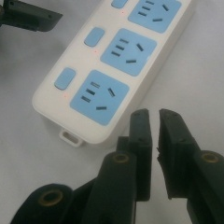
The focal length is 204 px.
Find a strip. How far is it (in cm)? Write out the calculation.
Location: (78, 60)
Edges: (78, 33), (152, 80)
Apparent size = √((152 - 78)² + (80 - 33)²) = 88 px
True size ≈ 7.1 cm
Distance = focal length · true size / apparent size = 204 · 7.1 / 88 = 16.5 cm
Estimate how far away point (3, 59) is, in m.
0.203
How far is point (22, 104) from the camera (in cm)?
18.6
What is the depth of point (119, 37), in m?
0.160
